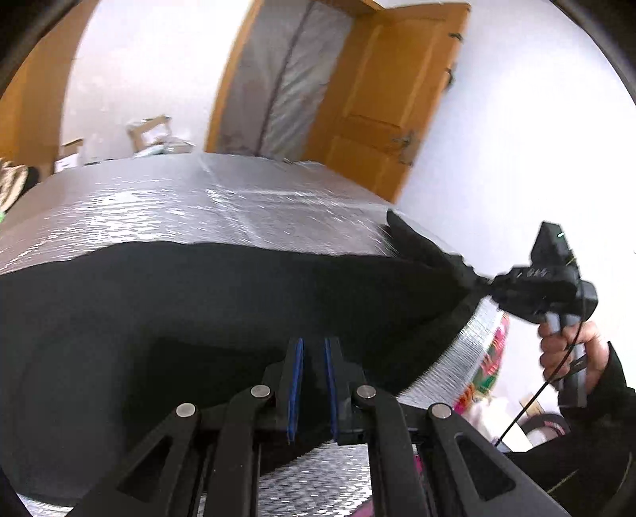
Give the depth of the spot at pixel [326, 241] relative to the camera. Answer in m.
0.327

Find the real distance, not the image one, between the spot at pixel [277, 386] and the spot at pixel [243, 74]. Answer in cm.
181.0

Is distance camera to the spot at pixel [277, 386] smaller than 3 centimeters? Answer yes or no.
No

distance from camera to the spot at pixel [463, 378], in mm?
196

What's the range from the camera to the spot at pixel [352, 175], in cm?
134.6

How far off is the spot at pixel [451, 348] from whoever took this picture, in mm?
227

